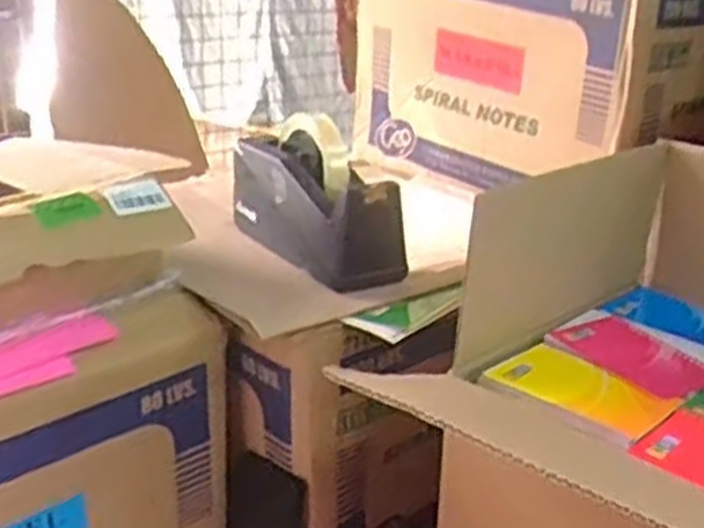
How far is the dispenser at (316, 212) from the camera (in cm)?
85.6
